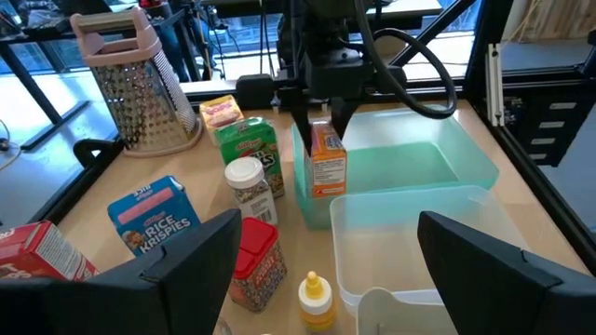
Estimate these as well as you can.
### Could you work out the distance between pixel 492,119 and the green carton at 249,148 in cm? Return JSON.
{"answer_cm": 46.1}

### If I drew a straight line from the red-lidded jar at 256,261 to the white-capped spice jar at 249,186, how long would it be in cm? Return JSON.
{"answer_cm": 9.4}

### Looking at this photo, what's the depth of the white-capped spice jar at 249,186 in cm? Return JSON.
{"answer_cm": 35.5}

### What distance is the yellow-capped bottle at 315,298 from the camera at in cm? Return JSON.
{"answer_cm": 24.2}

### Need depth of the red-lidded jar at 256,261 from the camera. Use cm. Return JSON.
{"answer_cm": 29.5}

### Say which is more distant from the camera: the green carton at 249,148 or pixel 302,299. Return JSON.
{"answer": "green carton at 249,148"}

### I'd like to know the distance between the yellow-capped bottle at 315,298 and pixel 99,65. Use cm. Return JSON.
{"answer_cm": 50.7}

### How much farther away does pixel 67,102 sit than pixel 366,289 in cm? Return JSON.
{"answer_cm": 261.1}

